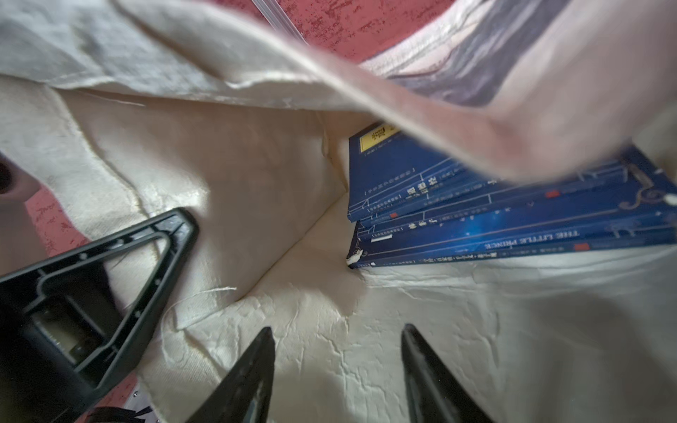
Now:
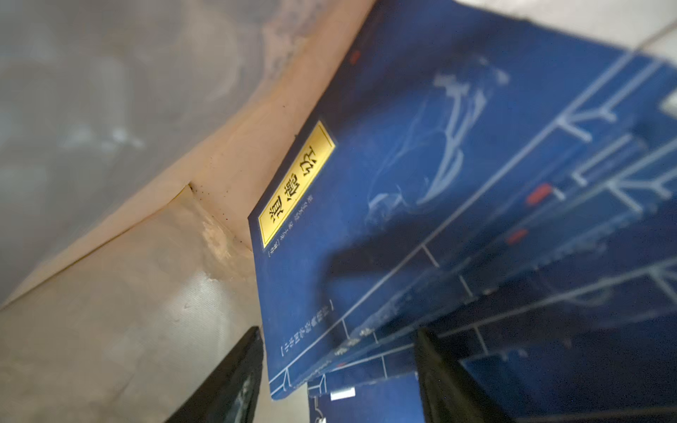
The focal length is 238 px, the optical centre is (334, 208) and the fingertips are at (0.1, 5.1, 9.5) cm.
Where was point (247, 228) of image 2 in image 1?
[345, 141]
